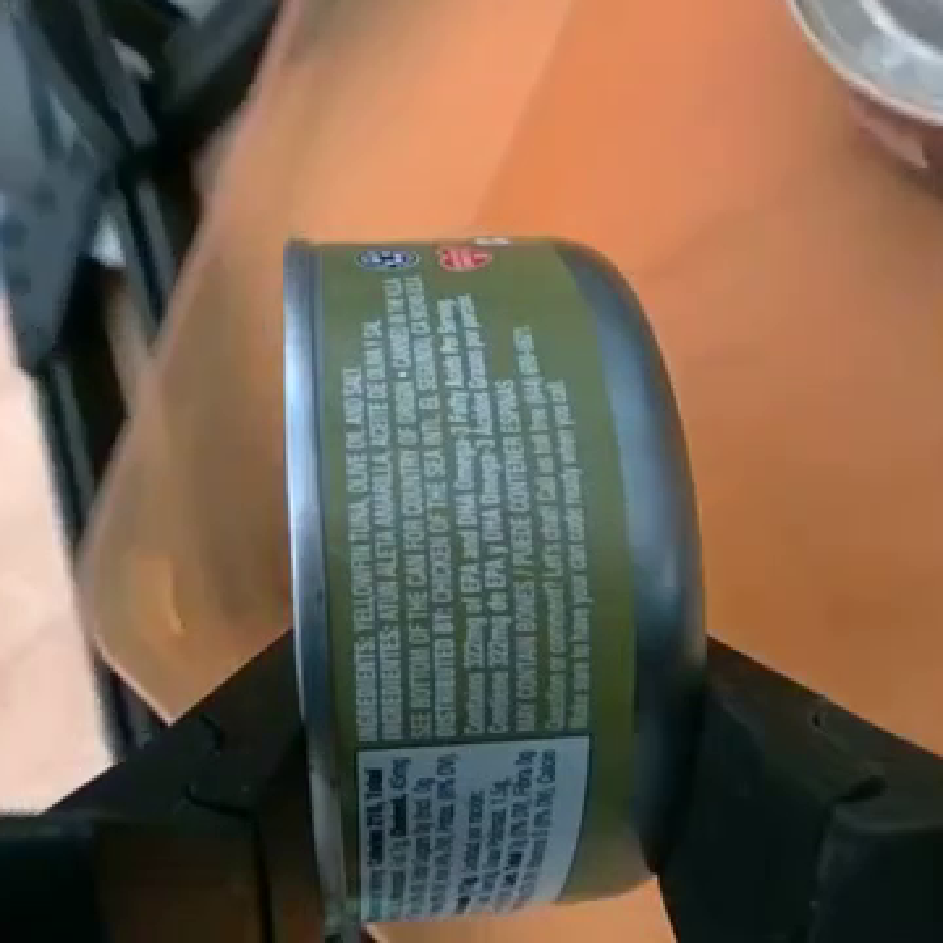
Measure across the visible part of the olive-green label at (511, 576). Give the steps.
Actual span ≈ 2.6 cm
Edge pixels: (325, 585), (626, 572)
Span in the image = √((626 − 325)² + (585 − 572)²) = 301 px
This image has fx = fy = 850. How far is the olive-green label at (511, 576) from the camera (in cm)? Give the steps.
Depth = focal length × actual span ÷ span in the image = 850 × 2.6 ÷ 301 = 7.3 cm
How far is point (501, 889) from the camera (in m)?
0.082
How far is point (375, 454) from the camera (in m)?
0.074
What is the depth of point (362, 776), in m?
0.073
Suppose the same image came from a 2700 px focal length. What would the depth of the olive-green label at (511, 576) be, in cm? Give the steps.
Depth = focal length × actual span ÷ span in the image = 2700 × 2.6 ÷ 301 = 23.3 cm
